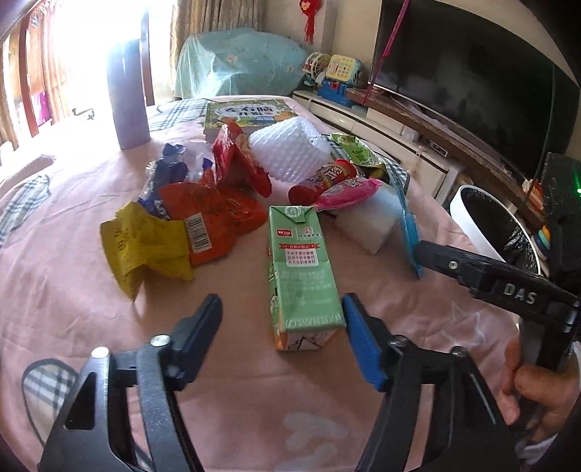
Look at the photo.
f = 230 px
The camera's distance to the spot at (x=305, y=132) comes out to 19.1 cm.
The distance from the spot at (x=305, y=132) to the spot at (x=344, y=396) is 20.9 cm.
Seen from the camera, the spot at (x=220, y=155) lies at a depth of 18.6 cm.
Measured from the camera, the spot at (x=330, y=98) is 126.3 cm away.
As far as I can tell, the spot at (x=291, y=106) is 45.9 cm from the camera.
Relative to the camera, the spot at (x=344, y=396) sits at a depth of 11.0 cm.
